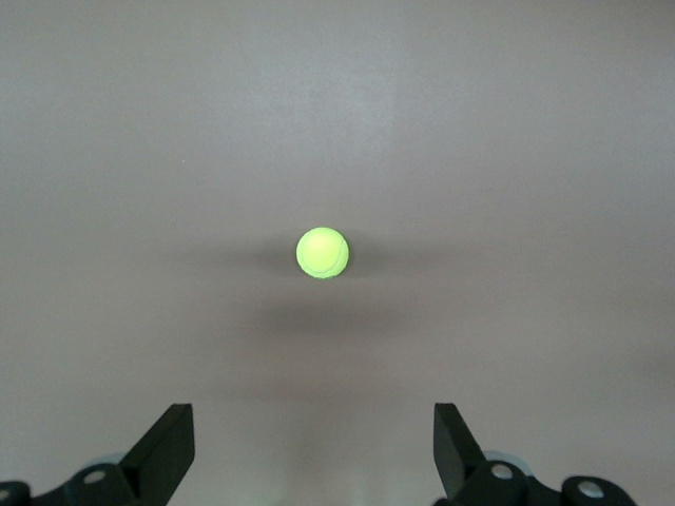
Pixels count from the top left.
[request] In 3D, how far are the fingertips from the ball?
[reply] 0.315 meters
